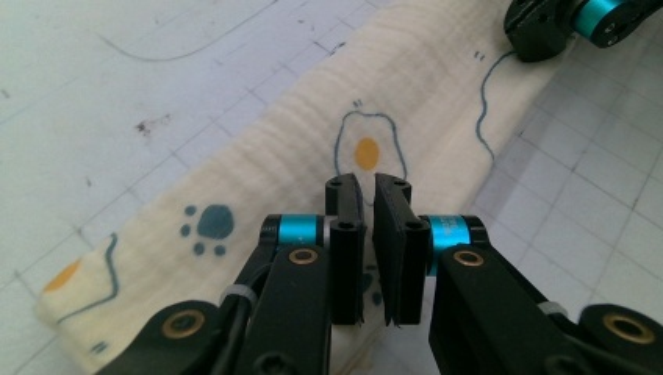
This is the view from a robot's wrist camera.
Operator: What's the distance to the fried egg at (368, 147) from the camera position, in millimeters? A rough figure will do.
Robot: 101 mm
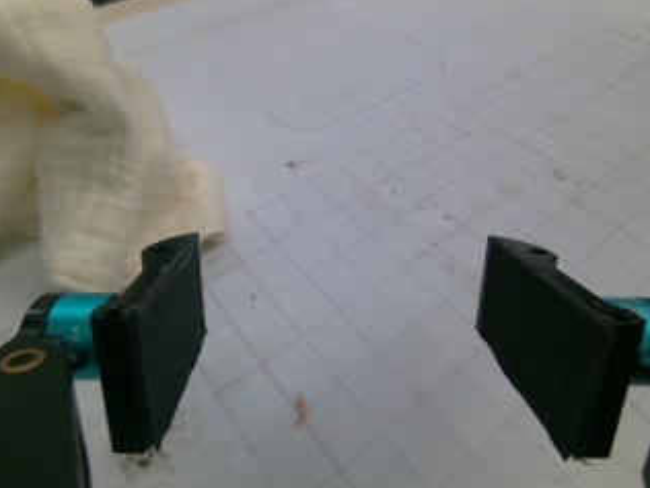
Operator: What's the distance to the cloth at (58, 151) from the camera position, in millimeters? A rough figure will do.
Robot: 163 mm
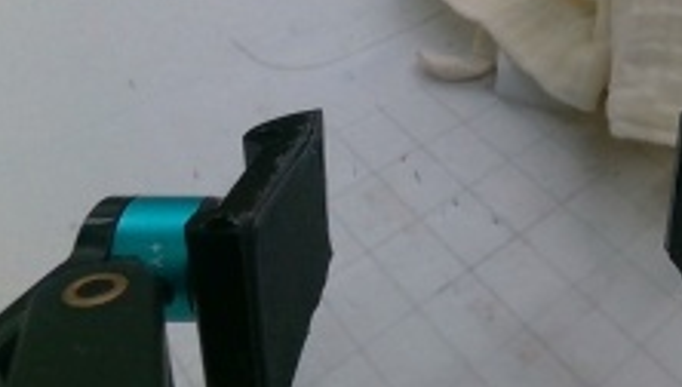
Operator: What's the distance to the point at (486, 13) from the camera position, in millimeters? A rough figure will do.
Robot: 246 mm
